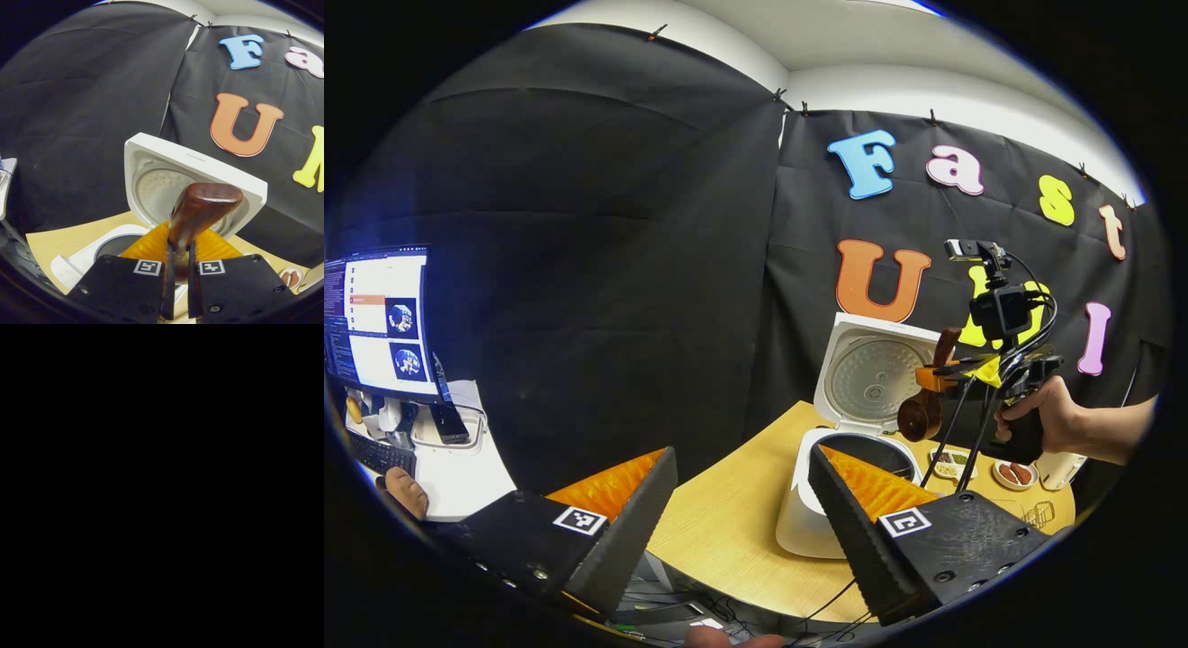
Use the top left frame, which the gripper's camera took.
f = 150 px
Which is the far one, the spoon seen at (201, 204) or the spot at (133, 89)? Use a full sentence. Checking the spoon seen at (201, 204) against the spot at (133, 89), the farther from the camera turns out to be the spot at (133, 89).
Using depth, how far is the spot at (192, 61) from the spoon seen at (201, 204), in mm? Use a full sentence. The distance from the spot at (192, 61) to the spoon seen at (201, 204) is 915 mm.
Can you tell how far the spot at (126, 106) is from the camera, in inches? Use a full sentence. From where the picture was taken, the spot at (126, 106) is about 27.7 in away.
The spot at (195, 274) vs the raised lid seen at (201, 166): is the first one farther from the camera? no
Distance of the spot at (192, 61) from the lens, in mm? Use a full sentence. The camera sees the spot at (192, 61) at a depth of 643 mm.
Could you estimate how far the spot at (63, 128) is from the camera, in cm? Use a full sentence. The camera is separated from the spot at (63, 128) by 72.7 cm.
